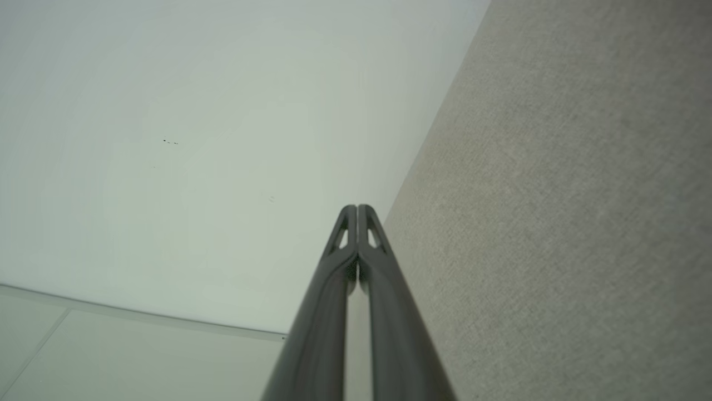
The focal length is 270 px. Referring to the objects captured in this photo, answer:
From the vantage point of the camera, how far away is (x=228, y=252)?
85.6cm

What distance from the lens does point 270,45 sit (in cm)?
54.1

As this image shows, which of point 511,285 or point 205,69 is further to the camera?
point 205,69

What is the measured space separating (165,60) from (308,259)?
623 mm

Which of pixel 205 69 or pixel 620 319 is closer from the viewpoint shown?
pixel 620 319

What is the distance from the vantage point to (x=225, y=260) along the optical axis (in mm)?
879

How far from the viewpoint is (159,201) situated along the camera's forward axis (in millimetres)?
756

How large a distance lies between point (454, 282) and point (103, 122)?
83.0 cm

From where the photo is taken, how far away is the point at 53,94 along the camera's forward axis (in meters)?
0.600

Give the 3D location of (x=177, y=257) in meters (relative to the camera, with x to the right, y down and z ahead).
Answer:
(-0.568, 0.200, 0.873)

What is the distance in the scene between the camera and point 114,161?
2.266 ft

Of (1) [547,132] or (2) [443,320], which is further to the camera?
(2) [443,320]

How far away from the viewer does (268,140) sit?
65.1 centimetres

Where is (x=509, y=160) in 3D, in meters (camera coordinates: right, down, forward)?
(0.129, -0.029, 0.221)

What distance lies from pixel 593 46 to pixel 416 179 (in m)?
0.255

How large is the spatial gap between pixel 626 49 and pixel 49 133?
105.6cm

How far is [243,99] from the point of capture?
0.602 m

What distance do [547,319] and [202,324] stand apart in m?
1.227

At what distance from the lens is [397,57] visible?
546 millimetres

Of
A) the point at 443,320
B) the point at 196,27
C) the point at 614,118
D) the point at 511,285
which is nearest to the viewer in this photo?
the point at 614,118

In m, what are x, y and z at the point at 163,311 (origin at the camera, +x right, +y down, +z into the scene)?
(-0.732, 0.450, 1.036)

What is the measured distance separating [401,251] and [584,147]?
255 millimetres

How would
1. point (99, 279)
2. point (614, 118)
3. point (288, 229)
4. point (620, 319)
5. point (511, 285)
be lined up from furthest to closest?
point (99, 279) → point (288, 229) → point (511, 285) → point (614, 118) → point (620, 319)
